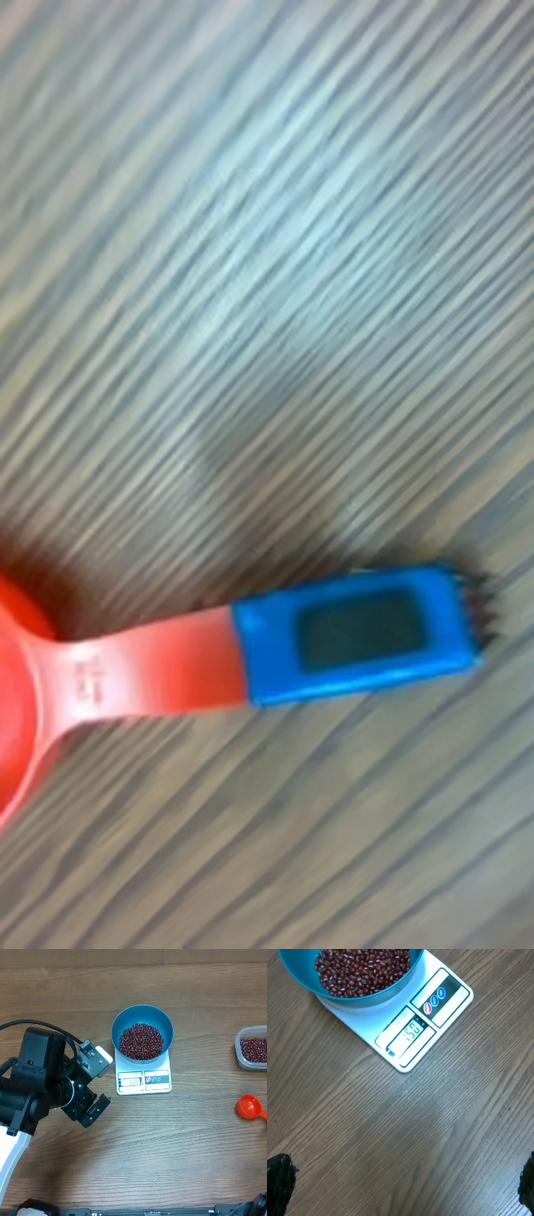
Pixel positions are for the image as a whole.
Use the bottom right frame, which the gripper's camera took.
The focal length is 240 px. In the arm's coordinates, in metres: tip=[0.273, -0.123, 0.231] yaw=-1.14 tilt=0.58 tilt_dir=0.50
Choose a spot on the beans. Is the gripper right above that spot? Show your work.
Beans: at (362, 966)
Going straight down, the gripper lands at: (418, 1128)
Offset right in the image ≈ -0.070 m
Offset up in the image ≈ 0.199 m
Image right, in the arm's axes = (cos(yaw), sin(yaw)) = (cos(-1.14), sin(-1.14)) = (0.418, -0.909)
Image up, in the arm's axes = (-sin(yaw), cos(yaw)) = (0.909, 0.418)
Move = offset right × image right + offset up × image up = -0.070 × (0.418, -0.909) + 0.199 × (0.909, 0.418) = (0.152, 0.147) m
New position = tip + move = (0.273, -0.123) + (0.152, 0.147) = (0.425, 0.024) m
Length of the move = √(0.152² + 0.147²) = 0.211 m
Lined up (within 0.02 m)? 0.211 ≥ 0.02, so no
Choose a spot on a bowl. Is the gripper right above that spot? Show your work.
Bowl: at (295, 967)
Going straight down, the gripper lands at: (418, 1128)
Offset right in the image ≈ -0.138 m
Offset up in the image ≈ 0.182 m
Image right, in the arm's axes = (cos(yaw), sin(yaw)) = (cos(-1.14), sin(-1.14)) = (0.418, -0.909)
Image up, in the arm's axes = (-sin(yaw), cos(yaw)) = (0.909, 0.418)
Move = offset right × image right + offset up × image up = -0.138 × (0.418, -0.909) + 0.182 × (0.909, 0.418) = (0.108, 0.202) m
New position = tip + move = (0.273, -0.123) + (0.108, 0.202) = (0.381, 0.079) m
Length of the move = √(0.108² + 0.202²) = 0.229 m
Lined up (within 0.02 m)? 0.229 ≥ 0.02, so no
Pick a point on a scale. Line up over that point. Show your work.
Scale: at (422, 1016)
Going straight down, the gripper lands at: (418, 1128)
Offset right in the image ≈ 0.004 m
Offset up in the image ≈ 0.152 m
Image right, in the arm's axes = (cos(yaw), sin(yaw)) = (cos(-1.14), sin(-1.14)) = (0.418, -0.909)
Image up, in the arm's axes = (-sin(yaw), cos(yaw)) = (0.909, 0.418)
Move = offset right × image right + offset up × image up = 0.004 × (0.418, -0.909) + 0.152 × (0.909, 0.418) = (0.140, 0.060) m
New position = tip + move = (0.273, -0.123) + (0.140, 0.060) = (0.413, -0.063) m
Length of the move = √(0.140² + 0.060²) = 0.152 m
Lined up already (within 0.02 m)? 0.152 ≥ 0.02, so no
